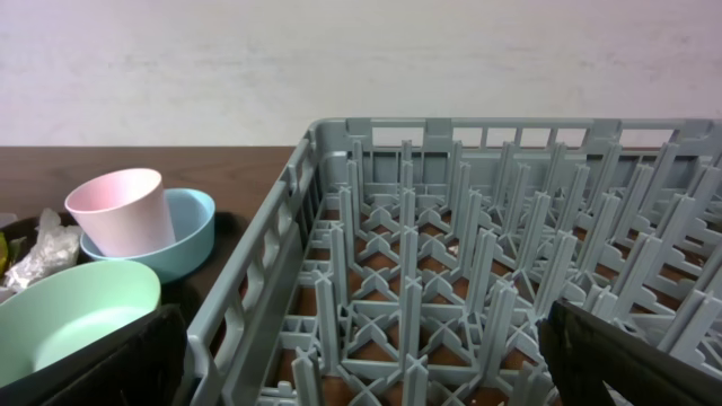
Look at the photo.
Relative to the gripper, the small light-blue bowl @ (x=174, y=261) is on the left.
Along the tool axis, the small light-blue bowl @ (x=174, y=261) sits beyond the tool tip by 21 cm.
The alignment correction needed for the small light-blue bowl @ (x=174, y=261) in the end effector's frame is 17 cm to the left and 12 cm down.
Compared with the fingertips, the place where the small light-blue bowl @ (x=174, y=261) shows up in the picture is higher.
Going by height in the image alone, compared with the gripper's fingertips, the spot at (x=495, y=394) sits lower.
